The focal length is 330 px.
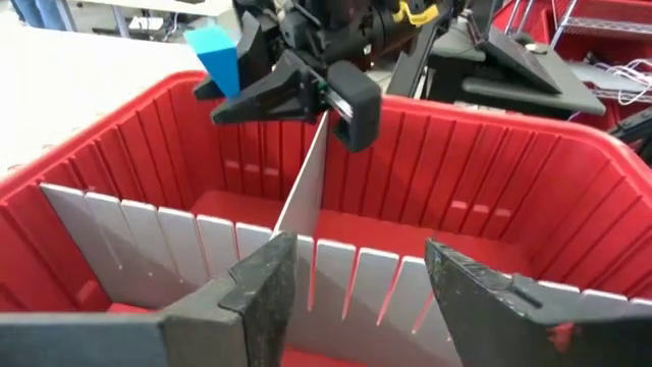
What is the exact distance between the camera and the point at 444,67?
2.857 feet

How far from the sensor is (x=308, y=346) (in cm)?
34.8

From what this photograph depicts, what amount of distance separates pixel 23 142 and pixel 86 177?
0.37 m

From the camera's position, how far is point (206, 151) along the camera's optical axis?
19.21 inches

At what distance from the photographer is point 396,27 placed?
0.928 ft

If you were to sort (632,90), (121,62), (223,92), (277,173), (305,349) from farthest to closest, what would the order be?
(632,90), (121,62), (277,173), (305,349), (223,92)

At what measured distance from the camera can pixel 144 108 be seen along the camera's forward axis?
36.7 centimetres

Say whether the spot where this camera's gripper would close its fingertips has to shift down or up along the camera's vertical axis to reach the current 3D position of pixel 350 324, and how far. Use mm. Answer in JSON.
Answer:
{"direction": "down", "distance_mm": 108}

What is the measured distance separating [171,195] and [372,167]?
0.27 m

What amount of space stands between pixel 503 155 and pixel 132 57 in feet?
2.98

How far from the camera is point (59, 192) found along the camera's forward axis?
0.851 ft

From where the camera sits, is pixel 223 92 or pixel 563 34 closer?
pixel 223 92

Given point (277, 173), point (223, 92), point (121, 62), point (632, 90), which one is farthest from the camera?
point (632, 90)

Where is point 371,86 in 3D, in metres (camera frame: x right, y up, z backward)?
(0.028, 0.066, -0.218)

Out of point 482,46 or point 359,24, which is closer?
point 359,24

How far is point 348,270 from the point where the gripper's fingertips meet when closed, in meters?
0.15

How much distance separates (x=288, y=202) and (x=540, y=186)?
1.163 feet

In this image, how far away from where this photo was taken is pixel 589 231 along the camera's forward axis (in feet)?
1.21

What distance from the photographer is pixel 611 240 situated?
0.34 meters

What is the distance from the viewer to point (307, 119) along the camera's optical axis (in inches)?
10.71

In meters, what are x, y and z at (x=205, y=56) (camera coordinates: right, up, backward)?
(-0.081, 0.085, -0.216)

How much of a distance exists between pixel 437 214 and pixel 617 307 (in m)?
0.28

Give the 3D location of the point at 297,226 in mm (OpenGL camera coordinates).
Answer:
(-31, -40, -328)

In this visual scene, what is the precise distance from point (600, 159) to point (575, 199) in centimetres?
5.3

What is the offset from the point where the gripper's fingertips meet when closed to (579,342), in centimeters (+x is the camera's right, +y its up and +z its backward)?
(2.6, -0.3, 6.2)

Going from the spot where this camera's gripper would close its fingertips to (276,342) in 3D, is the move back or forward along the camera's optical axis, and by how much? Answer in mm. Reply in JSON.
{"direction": "back", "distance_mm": 25}

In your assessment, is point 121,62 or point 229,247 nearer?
point 229,247
